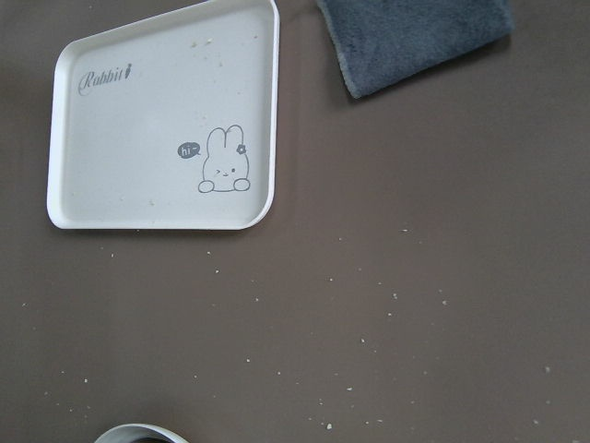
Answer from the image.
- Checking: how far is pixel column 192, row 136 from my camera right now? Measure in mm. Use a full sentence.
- Looking through the camera, pixel column 192, row 136 is about 427mm away.
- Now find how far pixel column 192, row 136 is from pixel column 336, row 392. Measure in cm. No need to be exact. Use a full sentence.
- From pixel column 336, row 392 to pixel column 192, row 136 it is 27cm.
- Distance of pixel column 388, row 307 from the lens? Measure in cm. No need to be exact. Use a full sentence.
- Pixel column 388, row 307 lies at roughly 33cm from the camera.
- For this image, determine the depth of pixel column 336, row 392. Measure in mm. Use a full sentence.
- The range from the camera to pixel column 336, row 392 is 346mm.
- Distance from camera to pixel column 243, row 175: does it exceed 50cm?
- Nope
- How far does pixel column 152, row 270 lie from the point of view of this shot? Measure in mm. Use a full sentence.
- The camera is separated from pixel column 152, row 270 by 443mm.
